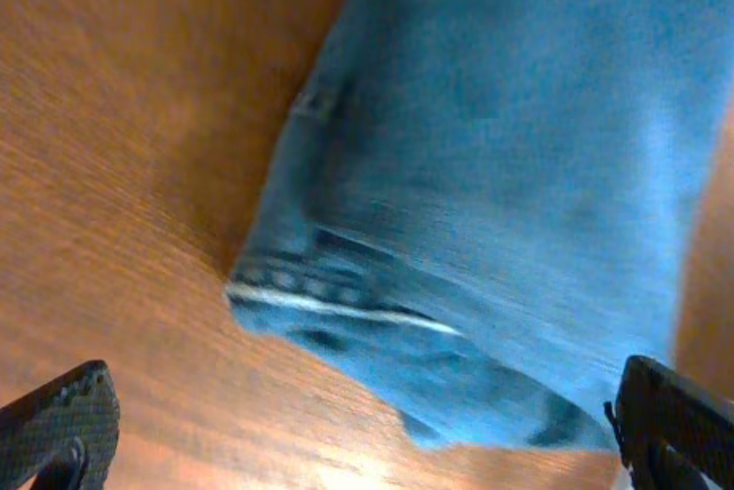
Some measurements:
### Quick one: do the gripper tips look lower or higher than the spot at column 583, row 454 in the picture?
higher

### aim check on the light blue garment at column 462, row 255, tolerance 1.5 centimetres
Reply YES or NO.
NO

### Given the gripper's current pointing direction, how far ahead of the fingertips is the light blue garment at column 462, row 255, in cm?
about 5.3 centimetres

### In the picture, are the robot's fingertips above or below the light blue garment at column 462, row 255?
below

